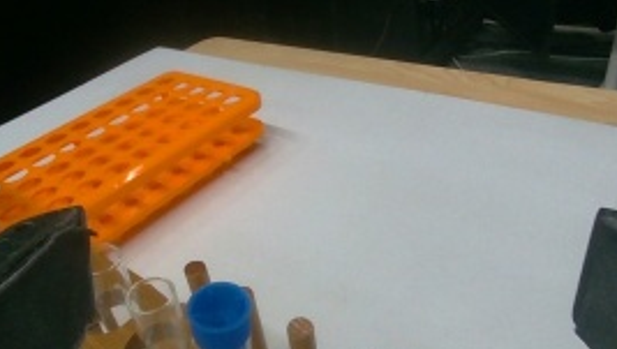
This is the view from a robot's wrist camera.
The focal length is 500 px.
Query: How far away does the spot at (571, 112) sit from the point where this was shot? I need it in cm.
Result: approx. 44.5 centimetres
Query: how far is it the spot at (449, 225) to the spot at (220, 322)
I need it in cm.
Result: approx. 22.3 centimetres
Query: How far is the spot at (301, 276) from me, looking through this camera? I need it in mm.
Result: approx. 297 millimetres
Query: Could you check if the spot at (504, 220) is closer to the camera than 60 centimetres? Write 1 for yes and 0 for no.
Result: 1
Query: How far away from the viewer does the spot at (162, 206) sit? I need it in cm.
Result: approx. 37.2 centimetres
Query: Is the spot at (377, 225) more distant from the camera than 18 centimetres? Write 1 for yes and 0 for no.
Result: 1
